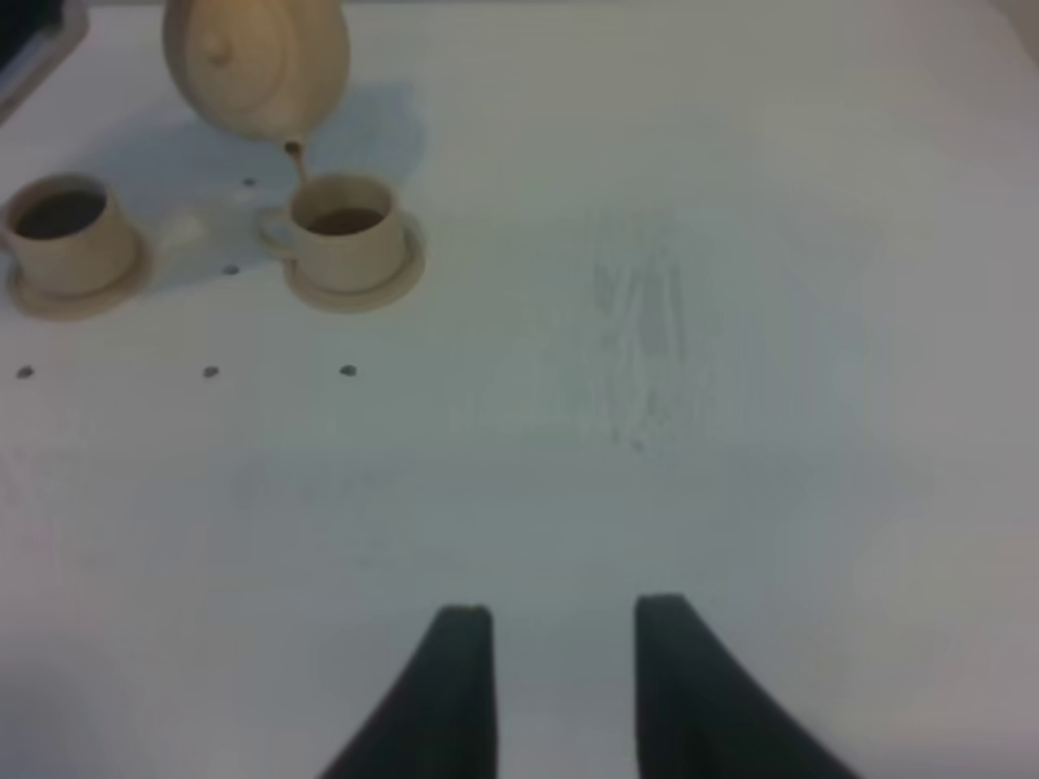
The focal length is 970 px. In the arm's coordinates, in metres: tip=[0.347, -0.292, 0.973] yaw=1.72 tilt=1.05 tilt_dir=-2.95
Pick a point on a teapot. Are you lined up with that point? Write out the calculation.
Teapot: pixel (262, 67)
Where the gripper would land if lowered straight down: below the picture
Error right in the picture ≈ -0.125 m
Error up in the picture ≈ 0.327 m
Picture right, in the arm's axes = (cos(yaw), sin(yaw)) = (cos(1.72), sin(1.72)) = (-0.149, 0.989)
Picture up, in the arm's axes = (-sin(yaw), cos(yaw)) = (-0.989, -0.149)
Move = error right · picture right + error up · picture up = -0.125 · (-0.149, 0.989) + 0.327 · (-0.989, -0.149) = (-0.305, -0.172) m
New position = tip + move = (0.347, -0.292) + (-0.305, -0.172) = (0.042, -0.464) m
Length of the move = √((-0.305)² + (-0.172)²) = 0.350 m
Lined up (within 0.02 m)? 0.350 ≥ 0.02, so no
